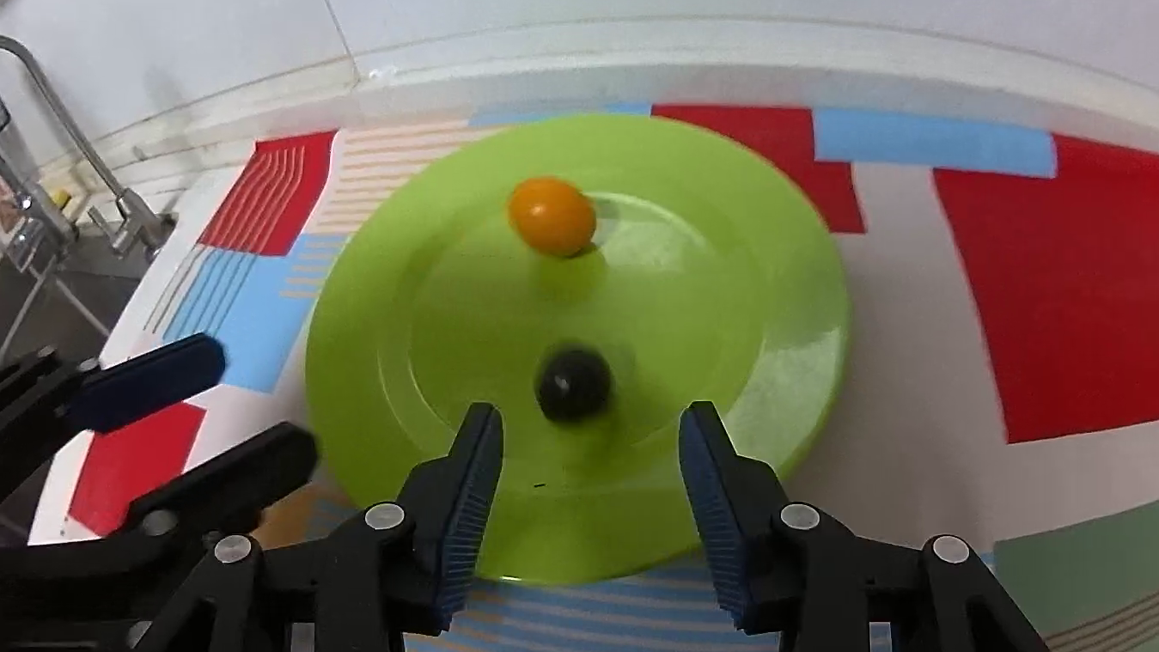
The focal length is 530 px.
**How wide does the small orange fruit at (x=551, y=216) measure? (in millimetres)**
Looks like 38 millimetres.

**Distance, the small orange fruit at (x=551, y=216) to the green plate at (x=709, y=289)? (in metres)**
It comes to 0.070 metres.

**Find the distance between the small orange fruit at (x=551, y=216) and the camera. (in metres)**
Roughly 0.214 metres from the viewpoint.

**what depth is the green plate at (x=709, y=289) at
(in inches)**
8.1 inches.

